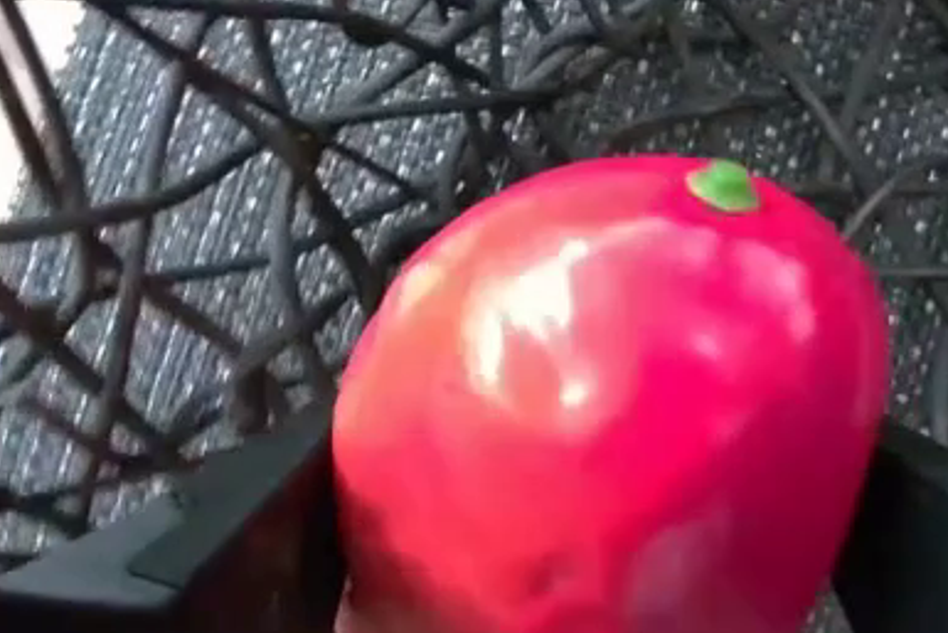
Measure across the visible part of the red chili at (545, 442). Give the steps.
True size ≈ 5.4 cm
Edges: (333, 442), (872, 442)
Apparent size = 872 − 333 = 539 px
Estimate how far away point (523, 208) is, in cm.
7.7
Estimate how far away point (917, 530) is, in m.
0.084
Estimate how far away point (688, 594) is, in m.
0.073
